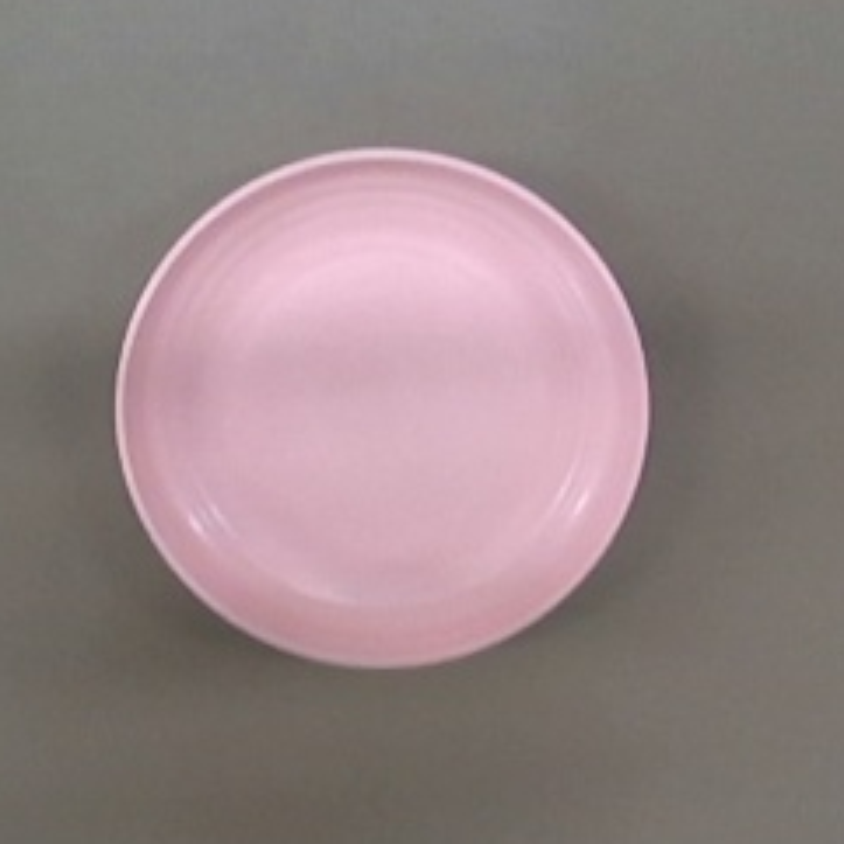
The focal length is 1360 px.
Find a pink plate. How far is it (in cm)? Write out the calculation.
Position in the image: (383, 400)
Opposite edges: (117, 407), (646, 407)
Span in pixels = 646 - 117 = 529 px
Actual span: about 19.8 cm
Distance = focal length * actual span / span in pixels = 1360 * 19.8 / 529 = 50.9 cm
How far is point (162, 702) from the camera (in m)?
0.568
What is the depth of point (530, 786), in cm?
59.1
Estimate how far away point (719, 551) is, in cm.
55.8
